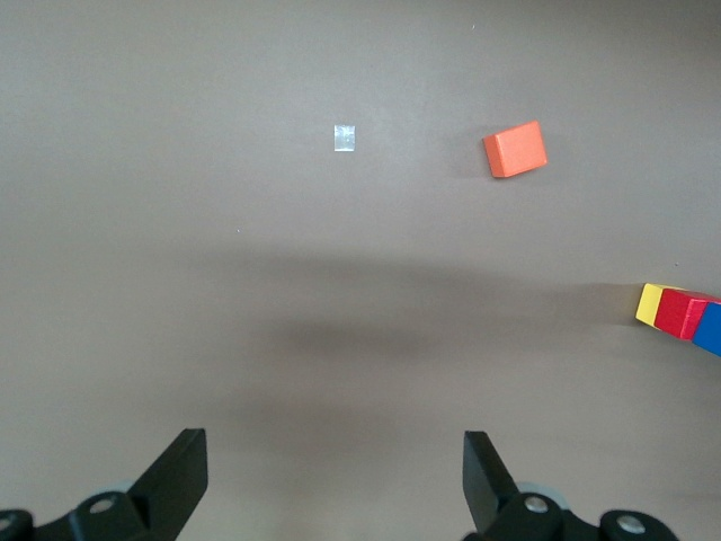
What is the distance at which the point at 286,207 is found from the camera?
534mm

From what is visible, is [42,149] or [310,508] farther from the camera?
[310,508]

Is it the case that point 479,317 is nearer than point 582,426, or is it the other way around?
point 479,317

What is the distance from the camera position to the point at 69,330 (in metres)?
0.565

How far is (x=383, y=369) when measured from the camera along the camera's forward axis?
0.581 m

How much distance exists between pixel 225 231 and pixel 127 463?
0.365 meters

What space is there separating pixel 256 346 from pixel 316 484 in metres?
0.222

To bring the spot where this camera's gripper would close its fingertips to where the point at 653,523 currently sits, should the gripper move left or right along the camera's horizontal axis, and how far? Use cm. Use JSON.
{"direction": "right", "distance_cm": 7.3}

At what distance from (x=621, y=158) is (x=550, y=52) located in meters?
0.153

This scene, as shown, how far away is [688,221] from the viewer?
542 mm

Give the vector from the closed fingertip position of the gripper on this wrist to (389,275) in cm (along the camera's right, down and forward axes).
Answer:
(4.2, -6.2, 38.9)

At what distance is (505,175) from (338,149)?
0.195m

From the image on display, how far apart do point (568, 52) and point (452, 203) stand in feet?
0.703

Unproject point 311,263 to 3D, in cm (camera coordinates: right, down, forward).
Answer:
(-6.6, -1.5, 54.9)

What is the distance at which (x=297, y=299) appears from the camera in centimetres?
55.9

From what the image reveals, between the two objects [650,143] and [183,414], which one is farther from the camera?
[183,414]

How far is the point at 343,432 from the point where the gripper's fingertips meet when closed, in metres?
0.464

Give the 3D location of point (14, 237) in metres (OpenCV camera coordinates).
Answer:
(-0.435, -0.047, 0.538)

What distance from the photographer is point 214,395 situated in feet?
1.926

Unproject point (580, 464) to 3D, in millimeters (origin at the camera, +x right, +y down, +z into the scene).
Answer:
(309, 270, 617)

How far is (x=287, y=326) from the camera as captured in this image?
1.859 feet

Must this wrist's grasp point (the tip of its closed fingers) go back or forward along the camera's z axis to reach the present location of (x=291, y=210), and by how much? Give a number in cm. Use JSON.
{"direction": "forward", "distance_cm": 37.0}

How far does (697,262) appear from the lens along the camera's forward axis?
1.816 feet

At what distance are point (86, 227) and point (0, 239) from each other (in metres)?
0.109

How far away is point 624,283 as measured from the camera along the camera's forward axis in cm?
55.9
